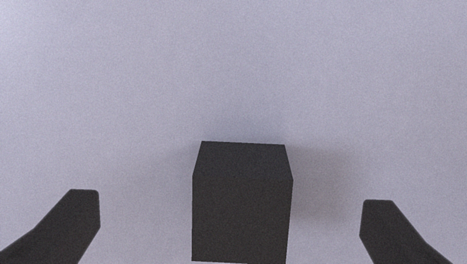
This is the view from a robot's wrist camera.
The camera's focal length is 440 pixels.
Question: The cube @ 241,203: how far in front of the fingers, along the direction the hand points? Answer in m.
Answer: 0.078m

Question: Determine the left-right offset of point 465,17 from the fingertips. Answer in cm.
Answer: right by 12.3cm

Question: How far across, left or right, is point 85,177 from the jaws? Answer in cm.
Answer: left by 9.1cm

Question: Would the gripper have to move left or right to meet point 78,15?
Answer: left

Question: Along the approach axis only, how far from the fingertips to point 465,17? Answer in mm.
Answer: 120mm

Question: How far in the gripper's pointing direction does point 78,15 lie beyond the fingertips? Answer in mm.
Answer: 123mm

